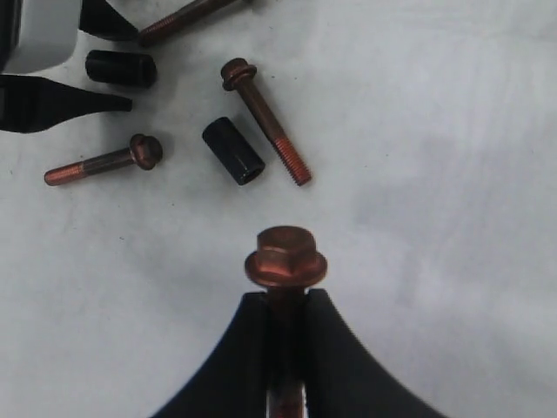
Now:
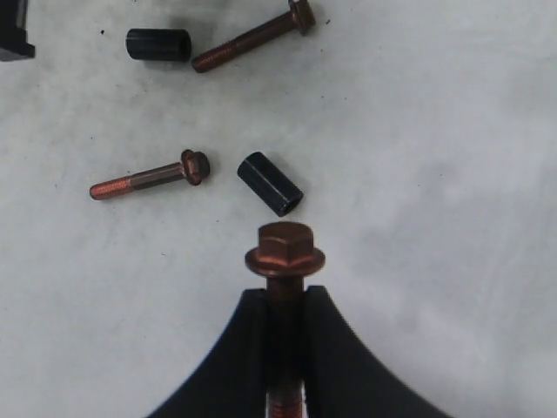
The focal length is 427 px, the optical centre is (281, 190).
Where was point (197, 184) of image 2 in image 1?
[150, 168]
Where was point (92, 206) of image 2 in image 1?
[48, 192]
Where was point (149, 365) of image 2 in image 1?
[113, 344]
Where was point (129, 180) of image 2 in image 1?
[82, 166]
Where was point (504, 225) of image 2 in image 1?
[447, 202]
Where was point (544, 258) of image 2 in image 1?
[484, 233]
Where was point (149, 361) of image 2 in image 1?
[113, 340]
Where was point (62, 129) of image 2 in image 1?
hidden
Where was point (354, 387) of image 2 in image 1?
on the gripper
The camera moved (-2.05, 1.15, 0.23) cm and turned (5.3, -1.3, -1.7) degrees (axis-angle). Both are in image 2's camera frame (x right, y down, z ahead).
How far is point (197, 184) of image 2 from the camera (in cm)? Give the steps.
Match in image 1: (150, 168)
Lens distortion: small
With the camera's turn undone = (150, 168) rotated by (-5.3, 1.3, 1.7) degrees = (161, 204)
Disparity in x = 161 - 197 = -36 px
Pixels from centre = 161 - 281 = -120 px
Depth = (focal length * move right - pixels from centre * move ahead) / disparity = (427 * (-2.05) - (-120) * 0.23) / (-36) = (-875.35 - (-27.6)) / (-36) = -847.75 / (-36) = 23.5 cm
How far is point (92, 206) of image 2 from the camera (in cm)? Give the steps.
Match in image 1: (48, 192)
Lens distortion: small
With the camera's turn undone = (48, 192) rotated by (-5.3, 1.3, 1.7) degrees = (59, 225)
Disparity in x = 59 - 92 = -33 px
Pixels from centre = 59 - 281 = -222 px
Depth = (focal length * move right - pixels from centre * move ahead) / disparity = (427 * (-2.05) - (-222) * 0.23) / (-33) = (-875.35 - (-51.06)) / (-33) = -824.29 / (-33) = 25.0 cm
